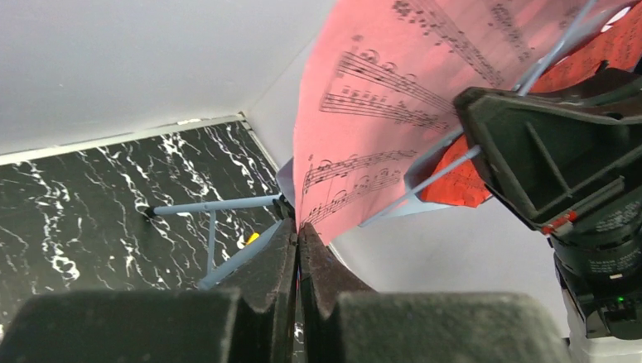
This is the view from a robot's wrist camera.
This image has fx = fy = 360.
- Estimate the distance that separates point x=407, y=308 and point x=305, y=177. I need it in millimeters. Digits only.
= 108
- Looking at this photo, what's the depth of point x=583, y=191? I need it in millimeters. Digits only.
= 199
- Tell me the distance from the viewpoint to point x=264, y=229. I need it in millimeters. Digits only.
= 796
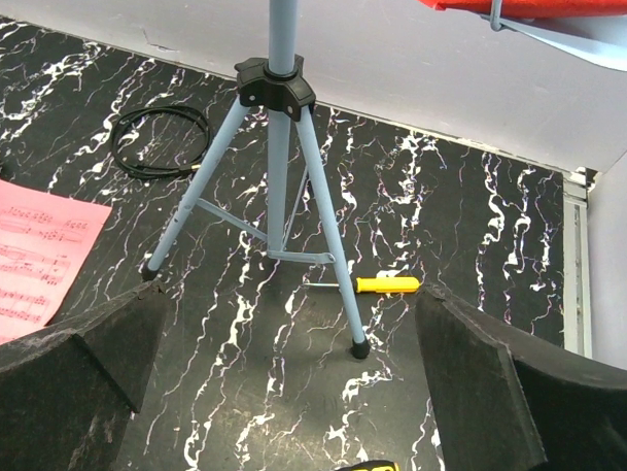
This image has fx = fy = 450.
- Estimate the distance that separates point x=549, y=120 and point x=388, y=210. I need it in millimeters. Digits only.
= 294
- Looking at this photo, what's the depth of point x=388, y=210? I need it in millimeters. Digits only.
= 651
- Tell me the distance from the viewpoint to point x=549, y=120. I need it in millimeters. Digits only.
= 688
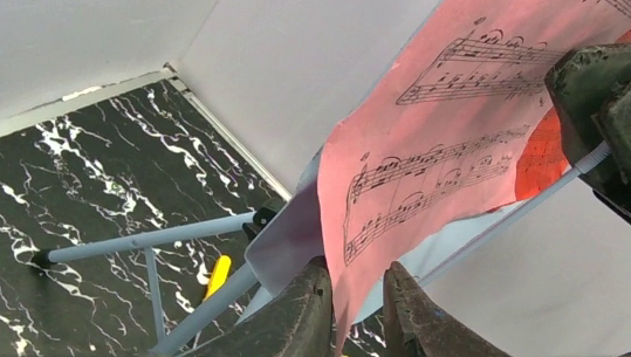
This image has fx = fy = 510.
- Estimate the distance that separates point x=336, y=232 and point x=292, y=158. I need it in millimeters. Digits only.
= 785
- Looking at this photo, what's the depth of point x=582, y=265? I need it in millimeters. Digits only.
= 775
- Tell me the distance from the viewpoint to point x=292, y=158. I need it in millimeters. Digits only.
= 918
